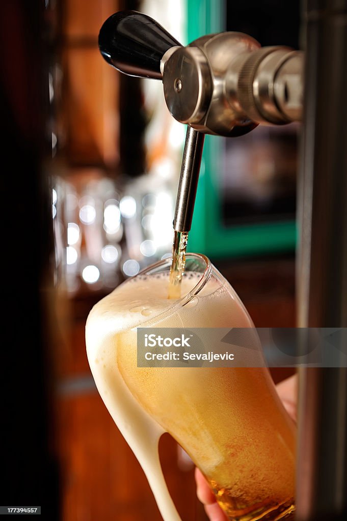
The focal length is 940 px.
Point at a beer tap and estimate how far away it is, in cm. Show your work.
Location: (207, 85)
Edge pixels: (100, 32), (299, 120)
Size in the image = √((299 − 100)² + (120 − 32)²) = 218 px
Physical size ≈ 12.0 cm
Distance = focal length × physical size ÷ size in the image = 940 × 12.0 ÷ 218 = 51.7 cm
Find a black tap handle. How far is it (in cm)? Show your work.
Location: (134, 43)
Edge pixels: (102, 26), (161, 58)
Size in the image = √((161 − 102)² + (58 − 26)²) = 67 px
Physical size ≈ 4.2 cm
Distance = focal length × physical size ÷ size in the image = 940 × 4.2 ÷ 67 = 58.9 cm
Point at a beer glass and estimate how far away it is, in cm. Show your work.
Location: (194, 395)
Edge pixels: (124, 282), (272, 518)
Size in the image = √((272 − 124)² + (518 − 282)²) = 279 px
Physical size ≈ 19.3 cm
Distance = focal length × physical size ÷ size in the image = 940 × 19.3 ÷ 279 = 65.0 cm
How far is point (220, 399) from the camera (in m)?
0.64
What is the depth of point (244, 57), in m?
0.51
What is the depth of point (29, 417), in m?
0.94
